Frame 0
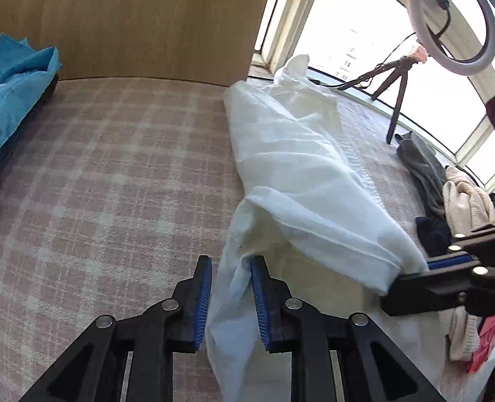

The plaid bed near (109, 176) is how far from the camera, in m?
0.138
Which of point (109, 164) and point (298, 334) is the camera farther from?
point (109, 164)
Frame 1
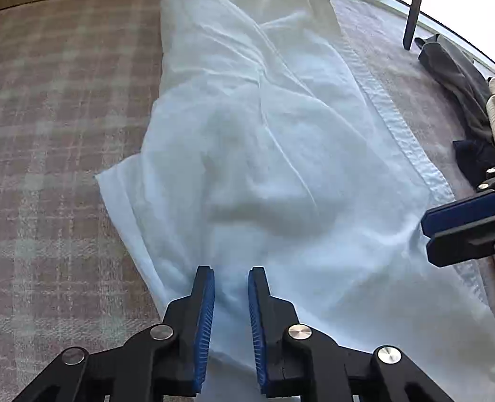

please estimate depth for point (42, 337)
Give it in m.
0.090
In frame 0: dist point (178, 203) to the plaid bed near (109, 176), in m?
0.058
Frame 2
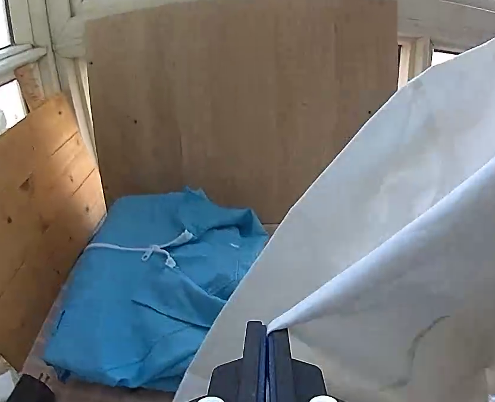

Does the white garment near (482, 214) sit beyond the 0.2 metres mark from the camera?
nope
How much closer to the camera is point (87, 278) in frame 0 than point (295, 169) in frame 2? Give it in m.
0.582
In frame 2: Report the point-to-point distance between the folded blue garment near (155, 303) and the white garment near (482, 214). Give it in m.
0.400
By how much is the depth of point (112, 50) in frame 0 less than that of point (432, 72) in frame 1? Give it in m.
0.064
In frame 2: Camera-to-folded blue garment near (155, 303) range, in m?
0.430
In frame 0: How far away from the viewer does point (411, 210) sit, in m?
0.270
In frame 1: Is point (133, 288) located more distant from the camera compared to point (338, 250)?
nope
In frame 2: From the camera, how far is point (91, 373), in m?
0.367
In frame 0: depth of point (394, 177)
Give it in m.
0.306
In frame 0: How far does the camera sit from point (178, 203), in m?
0.147
